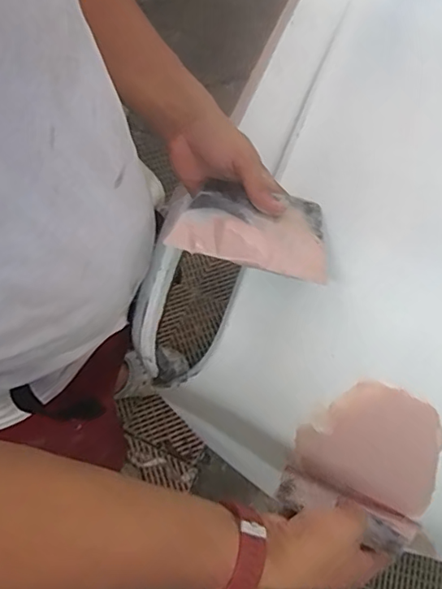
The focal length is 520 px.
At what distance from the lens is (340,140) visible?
0.53 m

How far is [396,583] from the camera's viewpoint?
128.6cm

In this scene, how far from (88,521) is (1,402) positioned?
10.26 inches

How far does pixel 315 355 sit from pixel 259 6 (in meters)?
1.61

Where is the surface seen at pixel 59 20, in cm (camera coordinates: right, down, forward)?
(-9.4, -16.1, 29.6)

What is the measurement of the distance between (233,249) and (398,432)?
227 mm

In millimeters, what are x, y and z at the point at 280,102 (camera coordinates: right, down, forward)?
(65, -207, 540)

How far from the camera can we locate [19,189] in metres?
0.32

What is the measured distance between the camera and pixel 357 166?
20.44 inches

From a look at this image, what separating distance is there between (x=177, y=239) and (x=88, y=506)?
0.727ft

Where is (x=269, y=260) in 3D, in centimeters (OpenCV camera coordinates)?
(4.4, -3.2, 46.0)

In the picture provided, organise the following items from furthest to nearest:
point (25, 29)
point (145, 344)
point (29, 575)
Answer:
point (145, 344) → point (29, 575) → point (25, 29)

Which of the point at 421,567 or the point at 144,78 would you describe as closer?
the point at 144,78

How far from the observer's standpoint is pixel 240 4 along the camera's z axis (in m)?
1.72

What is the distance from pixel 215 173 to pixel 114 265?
0.461ft

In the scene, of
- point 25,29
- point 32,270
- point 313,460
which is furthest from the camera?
point 313,460

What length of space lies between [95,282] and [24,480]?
0.516 ft

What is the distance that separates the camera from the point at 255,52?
169.3cm

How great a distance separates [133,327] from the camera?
0.61 metres

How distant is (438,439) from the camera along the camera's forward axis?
469 mm

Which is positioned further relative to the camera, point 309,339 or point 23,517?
point 309,339

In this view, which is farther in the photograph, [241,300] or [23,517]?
[241,300]

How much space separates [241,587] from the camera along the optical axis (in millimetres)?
387
